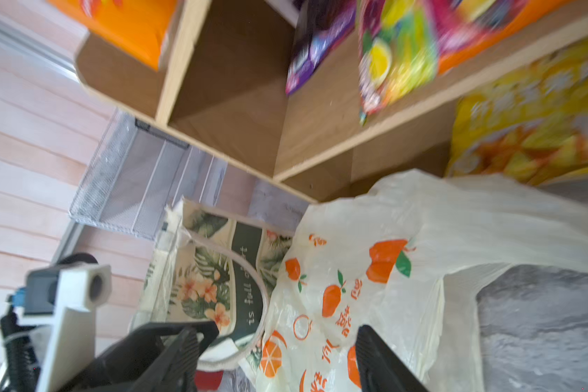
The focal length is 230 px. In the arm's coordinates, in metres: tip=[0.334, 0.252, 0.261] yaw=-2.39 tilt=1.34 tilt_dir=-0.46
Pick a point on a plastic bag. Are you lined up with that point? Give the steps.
Plastic bag: pixel (375, 250)
Where the gripper would land, going straight down: (506, 373)
Error right in the picture ≈ -0.040 m
Error up in the picture ≈ 0.106 m
Picture right, in the arm's axes = (cos(yaw), sin(yaw)) = (cos(-2.39), sin(-2.39)) = (-0.731, -0.683)
Picture up, in the arm's axes = (-sin(yaw), cos(yaw)) = (0.683, -0.731)
Move = error right × picture right + error up × picture up = -0.040 × (-0.731, -0.683) + 0.106 × (0.683, -0.731) = (0.102, -0.050) m
New position = tip + move = (0.334, 0.252) + (0.102, -0.050) = (0.436, 0.202) m
Length of the move = √(0.102² + (-0.050)²) = 0.114 m
Lined up (within 0.02 m)? 0.114 ≥ 0.02, so no
